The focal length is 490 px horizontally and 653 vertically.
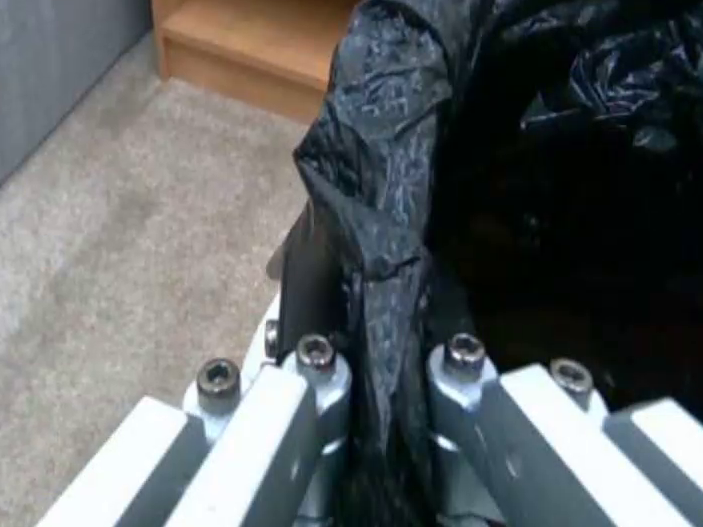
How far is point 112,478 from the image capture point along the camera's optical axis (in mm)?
70

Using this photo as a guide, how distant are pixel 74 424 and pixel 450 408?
1.390ft

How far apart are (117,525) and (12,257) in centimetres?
54.7

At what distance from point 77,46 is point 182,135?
0.163 m

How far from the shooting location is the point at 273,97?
2.306 ft

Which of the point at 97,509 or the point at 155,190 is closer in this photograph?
the point at 97,509

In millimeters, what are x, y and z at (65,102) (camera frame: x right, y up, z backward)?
(-386, 163, -618)

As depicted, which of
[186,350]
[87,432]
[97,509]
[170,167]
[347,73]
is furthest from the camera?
[170,167]

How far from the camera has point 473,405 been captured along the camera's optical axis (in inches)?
3.73

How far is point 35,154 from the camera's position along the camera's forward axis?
58.3 cm

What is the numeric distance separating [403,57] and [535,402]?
0.077m

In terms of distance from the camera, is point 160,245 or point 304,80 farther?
point 304,80

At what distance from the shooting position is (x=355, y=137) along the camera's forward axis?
4.75 inches

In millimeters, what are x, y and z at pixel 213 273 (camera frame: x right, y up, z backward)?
(-155, -8, -536)

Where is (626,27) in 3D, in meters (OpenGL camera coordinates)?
(0.101, 0.066, -0.185)

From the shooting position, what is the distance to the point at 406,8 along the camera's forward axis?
0.442 ft

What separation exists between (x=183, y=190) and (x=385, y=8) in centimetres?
51.3

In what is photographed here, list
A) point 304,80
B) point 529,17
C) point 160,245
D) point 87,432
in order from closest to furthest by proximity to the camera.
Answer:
point 529,17 → point 87,432 → point 160,245 → point 304,80

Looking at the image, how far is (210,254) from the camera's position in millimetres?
549

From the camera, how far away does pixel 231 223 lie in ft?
1.911

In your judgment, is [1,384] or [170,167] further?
[170,167]

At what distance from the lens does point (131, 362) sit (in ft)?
1.504

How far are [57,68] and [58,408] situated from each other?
0.352 metres
